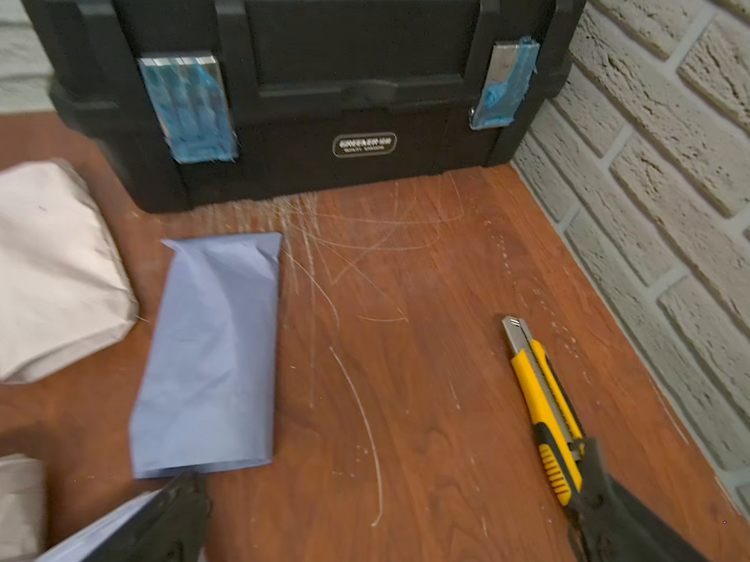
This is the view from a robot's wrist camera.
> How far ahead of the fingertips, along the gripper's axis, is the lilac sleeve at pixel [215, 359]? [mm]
The lilac sleeve at pixel [215, 359] is 137 millimetres ahead.
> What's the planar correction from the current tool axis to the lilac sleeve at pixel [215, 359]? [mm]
The in-plane displacement from the gripper axis to the lilac sleeve at pixel [215, 359] amounts to 122 millimetres left and 68 millimetres down.
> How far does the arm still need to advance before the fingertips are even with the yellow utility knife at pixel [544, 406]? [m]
Approximately 0.151 metres.
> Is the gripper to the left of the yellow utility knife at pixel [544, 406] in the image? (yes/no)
Yes.
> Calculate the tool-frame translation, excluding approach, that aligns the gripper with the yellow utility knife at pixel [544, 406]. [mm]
To center the yellow utility knife at pixel [544, 406] on the tool axis, the gripper moves 108 millimetres right and 118 millimetres down.
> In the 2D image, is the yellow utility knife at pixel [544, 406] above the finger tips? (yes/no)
Yes.
